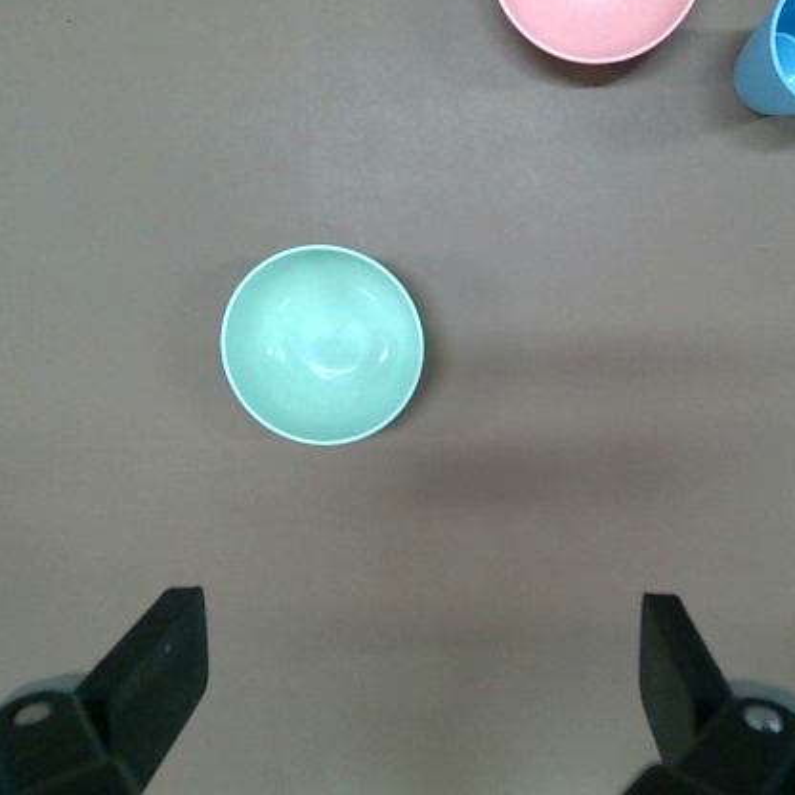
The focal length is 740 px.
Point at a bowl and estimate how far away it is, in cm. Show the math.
Position in the image: (323, 327)
Opposite edges: (250, 273), (394, 417)
Span in pixels = √((394 − 250)² + (417 − 273)²) = 204 px
Actual span ≈ 13.8 cm
Distance from the camera = focal length × actual span ÷ span in pixels = 740 × 13.8 ÷ 204 = 50.1 cm
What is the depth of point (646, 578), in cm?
56.7
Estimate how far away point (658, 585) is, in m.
0.568
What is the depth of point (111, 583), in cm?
57.5
